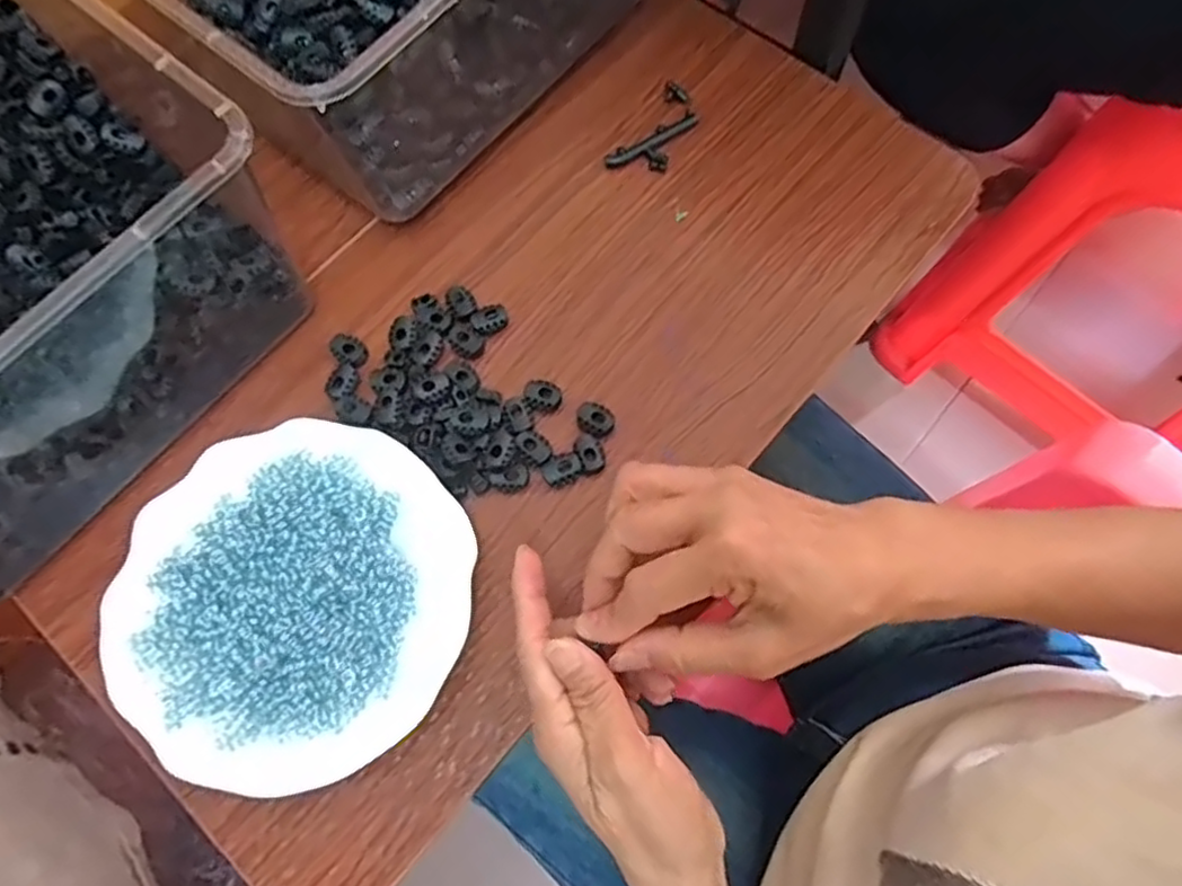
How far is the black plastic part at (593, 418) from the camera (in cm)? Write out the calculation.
Edges: (576, 420), (615, 420)
Actual span ≈ 2.3 cm
Span in the image = 615 − 576 = 39 px
Focal length ≈ 730 px
Depth = focal length × actual span / span in the image = 730 × 2.3 / 39 = 43.1 cm
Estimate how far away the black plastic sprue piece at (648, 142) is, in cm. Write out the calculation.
Edges: (605, 167), (698, 118)
Actual span ≈ 7.0 cm
Span in the image = √((698 − 605)² + (167 − 118)²) = 105 px
Depth = focal length × actual span / span in the image = 730 × 7.0 / 105 = 48.7 cm
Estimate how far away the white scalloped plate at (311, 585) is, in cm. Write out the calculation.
Edges: (98, 611), (472, 611)
Actual span ≈ 20.0 cm
Span in the image = 472 − 98 = 374 px
Depth = focal length × actual span / span in the image = 730 × 20.0 / 374 = 39.0 cm
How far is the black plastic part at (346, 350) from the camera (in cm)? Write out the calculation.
Edges: (329, 350), (368, 350)
Actual span ≈ 2.3 cm
Span in the image = 368 − 329 = 39 px
Depth = focal length × actual span / span in the image = 730 × 2.3 / 39 = 43.1 cm
